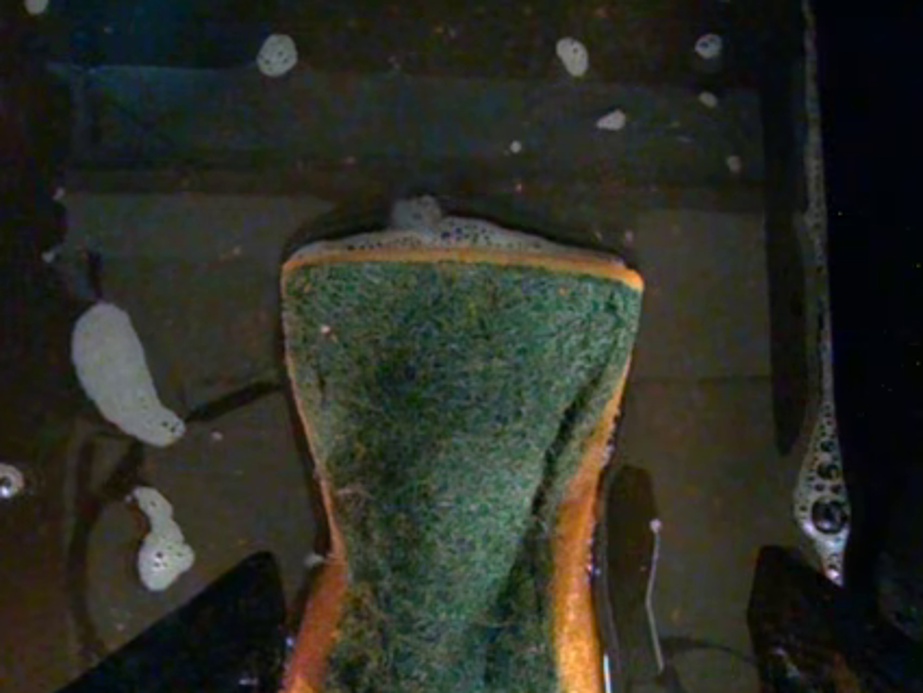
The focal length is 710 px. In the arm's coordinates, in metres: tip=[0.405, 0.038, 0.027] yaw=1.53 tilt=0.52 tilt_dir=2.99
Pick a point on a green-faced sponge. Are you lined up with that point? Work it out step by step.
Green-faced sponge: at (457, 448)
Where the gripper would land: (514, 578)
Gap right in the picture ≈ -0.008 m
Gap up in the picture ≈ 0.019 m
Picture right, in the arm's axes = (cos(yaw), sin(yaw)) = (cos(1.53), sin(1.53)) = (0.041, 0.999)
Picture up, in the arm's axes = (-sin(yaw), cos(yaw)) = (-0.999, 0.041)
Move = gap right × picture right + gap up × picture up = -0.008 × (0.041, 0.999) + 0.019 × (-0.999, 0.041) = (-0.019, -0.007) m
Target = tip + move = (0.405, 0.038) + (-0.019, -0.007) = (0.386, 0.031) m
Length of the move = √((-0.019)² + (-0.007)²) = 0.02025 m
Lined up (within 0.02 m)? 0.02025 ≥ 0.02, so no
